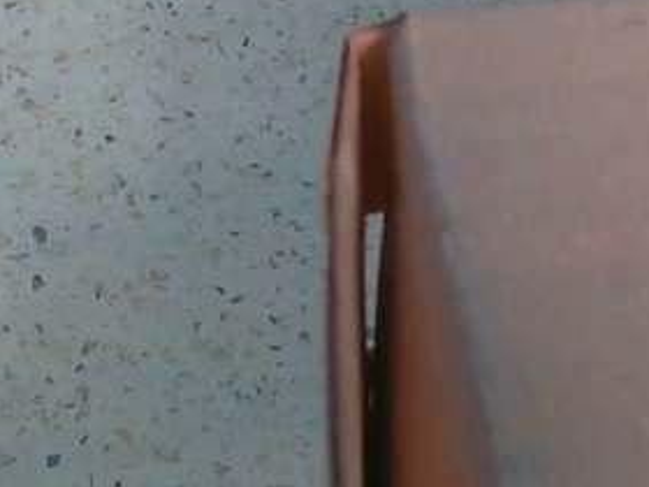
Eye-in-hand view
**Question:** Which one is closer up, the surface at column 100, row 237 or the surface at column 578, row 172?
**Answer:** The surface at column 578, row 172

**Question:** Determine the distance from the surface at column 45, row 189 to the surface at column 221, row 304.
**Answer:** 5.1 centimeters

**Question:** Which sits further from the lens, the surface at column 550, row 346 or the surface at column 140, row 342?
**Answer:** The surface at column 140, row 342

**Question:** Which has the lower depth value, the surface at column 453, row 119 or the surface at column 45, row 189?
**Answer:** The surface at column 453, row 119

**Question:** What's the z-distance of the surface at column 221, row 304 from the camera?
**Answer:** 21.0 centimeters

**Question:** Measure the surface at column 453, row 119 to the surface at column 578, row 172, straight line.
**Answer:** 1.0 centimeters

